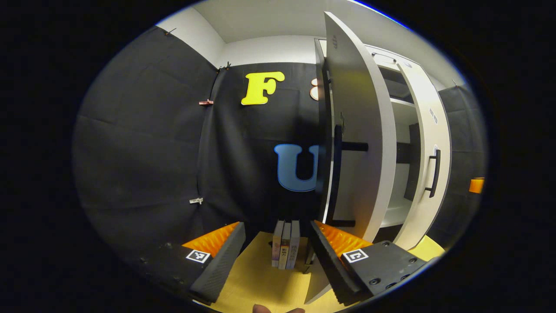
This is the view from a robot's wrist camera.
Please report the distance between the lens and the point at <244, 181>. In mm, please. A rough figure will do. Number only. 858
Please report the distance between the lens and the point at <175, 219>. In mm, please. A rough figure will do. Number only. 541
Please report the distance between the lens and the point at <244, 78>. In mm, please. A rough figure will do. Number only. 858
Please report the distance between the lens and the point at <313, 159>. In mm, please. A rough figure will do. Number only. 813
